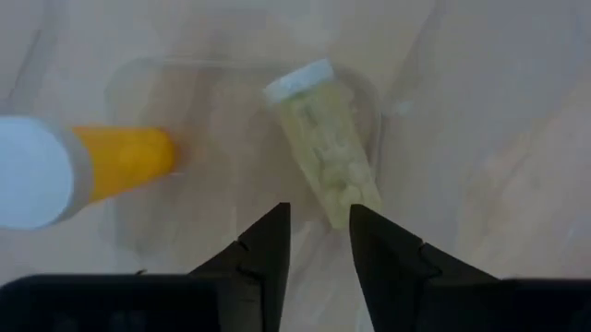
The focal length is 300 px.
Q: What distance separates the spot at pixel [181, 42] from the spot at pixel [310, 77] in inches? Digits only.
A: 2
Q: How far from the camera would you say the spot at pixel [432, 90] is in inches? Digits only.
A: 5
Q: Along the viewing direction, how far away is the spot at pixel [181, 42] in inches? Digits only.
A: 5
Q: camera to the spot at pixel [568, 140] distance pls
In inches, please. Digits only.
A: 5
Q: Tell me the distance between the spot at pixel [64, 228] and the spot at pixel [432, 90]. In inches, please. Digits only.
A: 7
